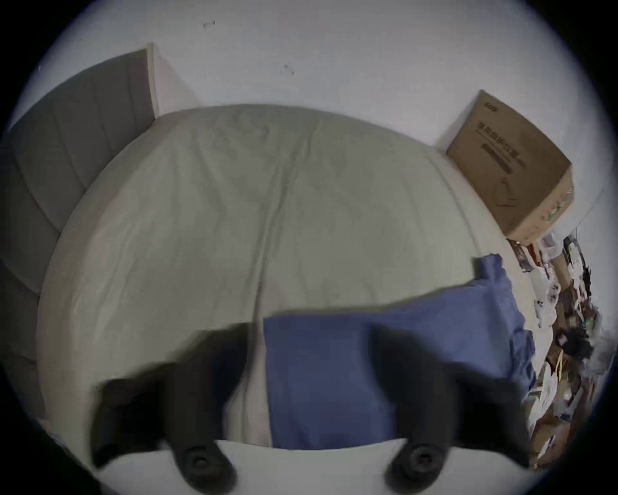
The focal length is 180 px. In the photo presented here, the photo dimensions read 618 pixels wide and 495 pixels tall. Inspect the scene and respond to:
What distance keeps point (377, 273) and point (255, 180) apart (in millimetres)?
253

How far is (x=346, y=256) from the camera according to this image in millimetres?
251

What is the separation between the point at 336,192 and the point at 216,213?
8.26 inches

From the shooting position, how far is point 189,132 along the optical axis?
383mm

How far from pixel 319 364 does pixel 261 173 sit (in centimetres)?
31.6

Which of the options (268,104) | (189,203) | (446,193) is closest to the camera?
(189,203)

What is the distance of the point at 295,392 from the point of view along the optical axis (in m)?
0.14

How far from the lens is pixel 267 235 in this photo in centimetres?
24.5

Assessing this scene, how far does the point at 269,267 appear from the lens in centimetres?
22.1

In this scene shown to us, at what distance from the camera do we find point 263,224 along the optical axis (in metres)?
0.25

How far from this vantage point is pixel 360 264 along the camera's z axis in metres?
0.25

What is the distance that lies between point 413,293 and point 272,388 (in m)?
0.22

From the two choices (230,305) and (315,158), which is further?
(315,158)

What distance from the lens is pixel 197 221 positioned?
236 millimetres

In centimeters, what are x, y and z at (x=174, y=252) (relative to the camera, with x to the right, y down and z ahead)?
(-18.2, 0.5, 20.4)

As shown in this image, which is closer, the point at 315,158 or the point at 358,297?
the point at 358,297

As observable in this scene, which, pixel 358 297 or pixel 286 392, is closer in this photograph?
pixel 286 392

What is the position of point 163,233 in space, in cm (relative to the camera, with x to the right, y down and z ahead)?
(-21.5, -2.2, 21.5)

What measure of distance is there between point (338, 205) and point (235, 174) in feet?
0.64

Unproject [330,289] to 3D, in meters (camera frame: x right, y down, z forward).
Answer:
(0.026, 0.050, 0.220)

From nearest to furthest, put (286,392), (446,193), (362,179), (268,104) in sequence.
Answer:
(286,392) → (362,179) → (446,193) → (268,104)

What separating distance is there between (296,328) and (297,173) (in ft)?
0.90

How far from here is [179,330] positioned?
0.515 feet
